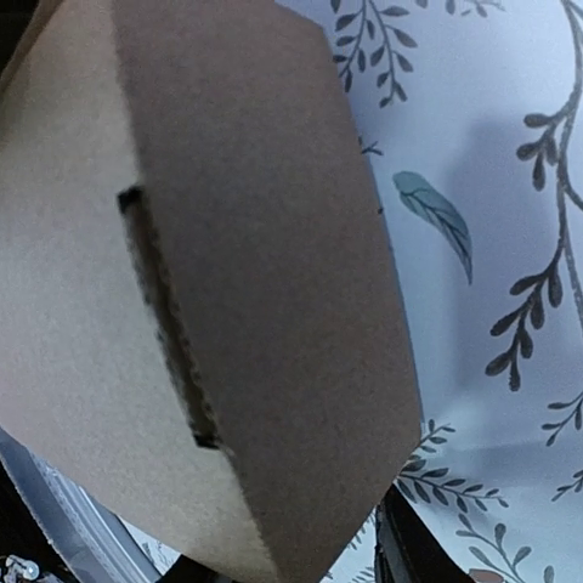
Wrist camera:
Query: Figure out whether the box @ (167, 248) lies left or right of the hand.
Result: Left
Query: Should the arm shift up or down, in the image from its camera, to be aimed at the box?
Result: Up
